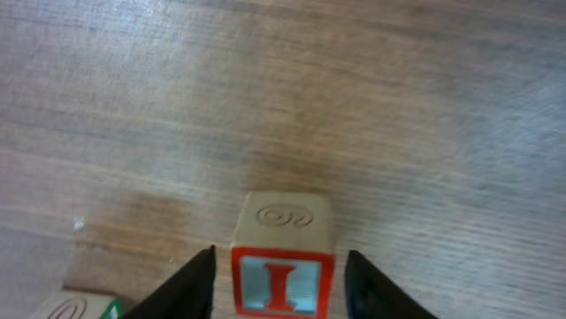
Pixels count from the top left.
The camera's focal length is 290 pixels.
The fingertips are 20 mm off the table.
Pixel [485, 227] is 0 mm above the table.
